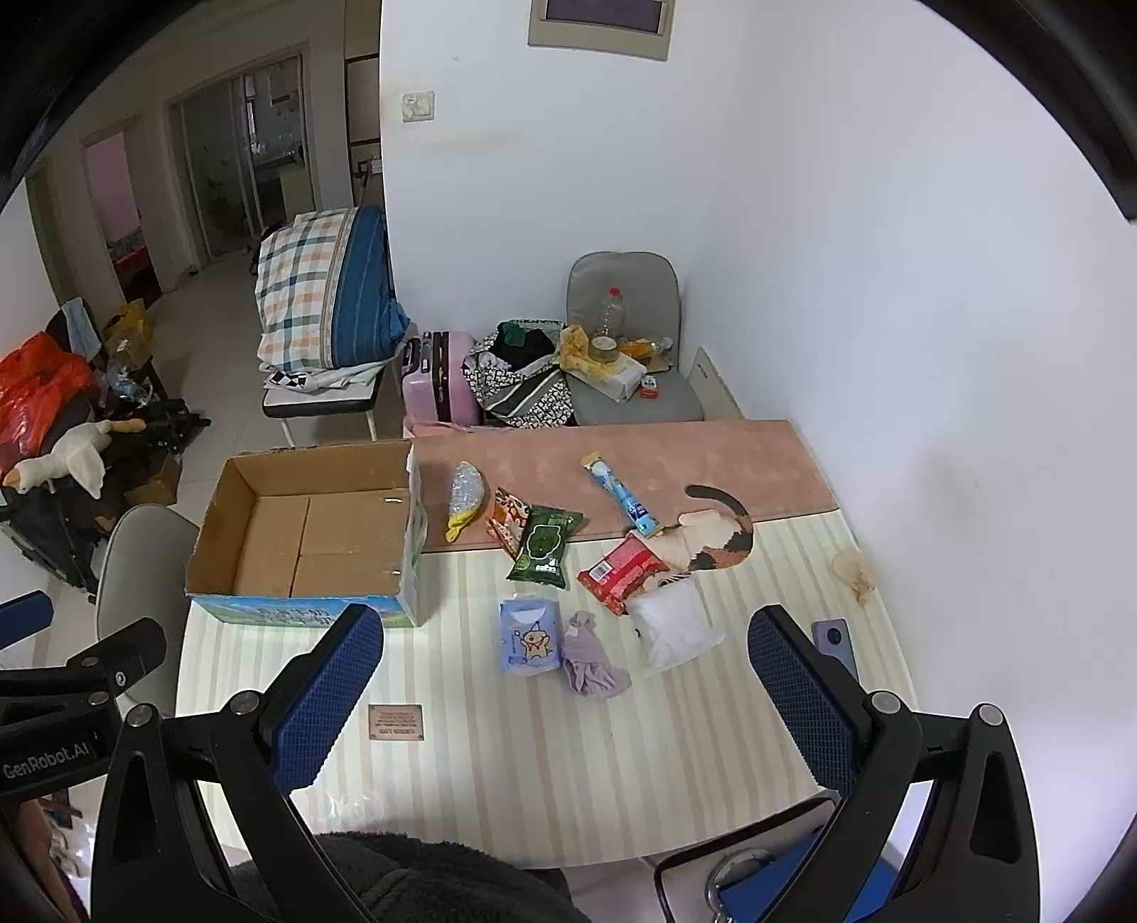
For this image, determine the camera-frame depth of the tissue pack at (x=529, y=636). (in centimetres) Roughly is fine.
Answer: 53 centimetres from the camera.
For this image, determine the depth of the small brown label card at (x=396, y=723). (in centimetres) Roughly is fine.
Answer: 46 centimetres from the camera.
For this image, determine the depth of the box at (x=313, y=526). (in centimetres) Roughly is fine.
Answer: 62 centimetres from the camera.
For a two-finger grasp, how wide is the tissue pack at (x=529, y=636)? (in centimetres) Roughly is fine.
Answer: Around 8 centimetres, I'd say.
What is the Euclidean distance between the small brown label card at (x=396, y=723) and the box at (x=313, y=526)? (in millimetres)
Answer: My estimate is 342 millimetres.
